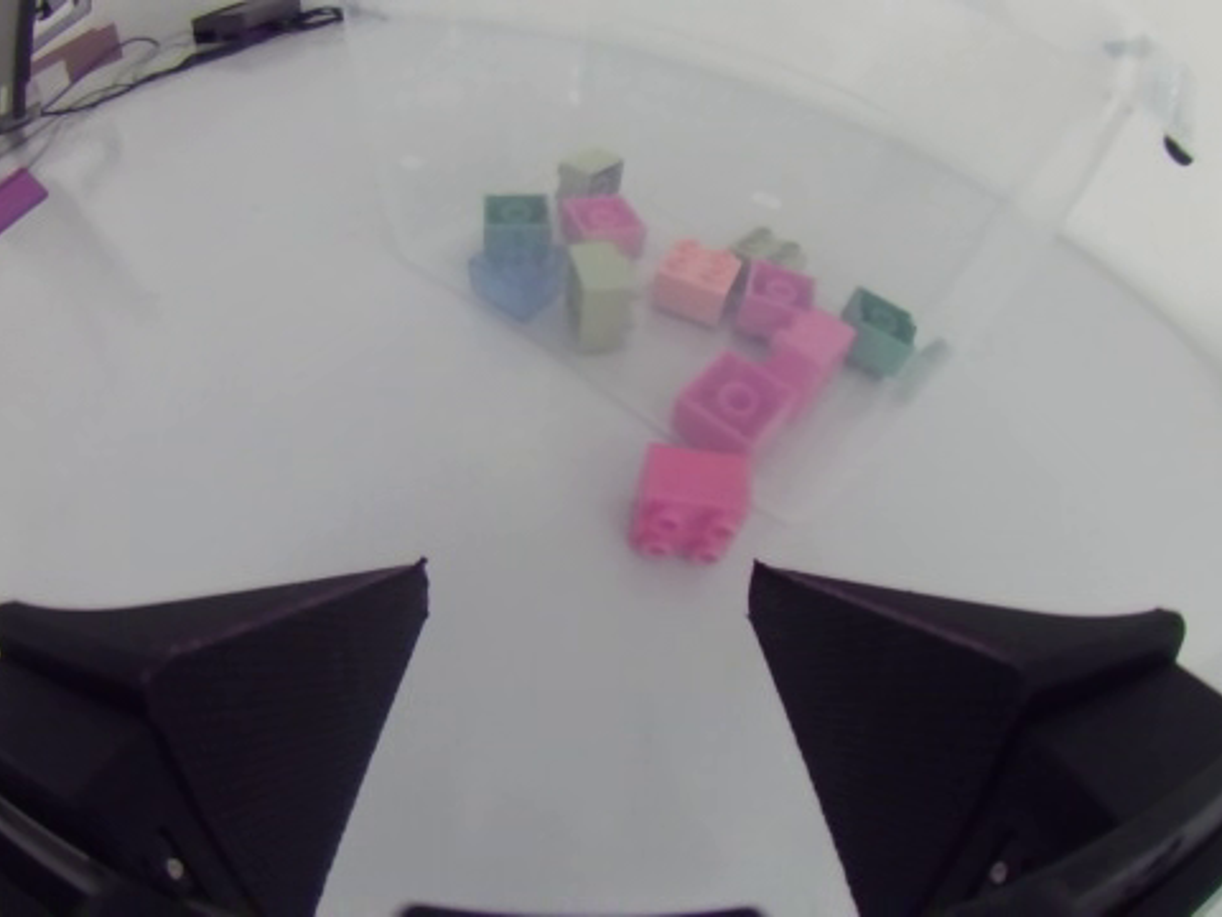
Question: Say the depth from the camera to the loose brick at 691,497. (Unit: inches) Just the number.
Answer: 6.4

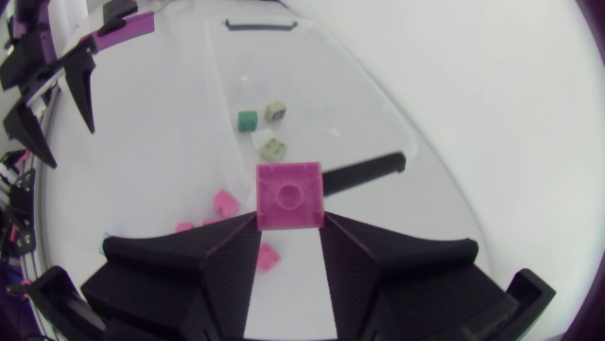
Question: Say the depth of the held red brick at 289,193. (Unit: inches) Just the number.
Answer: 3.8

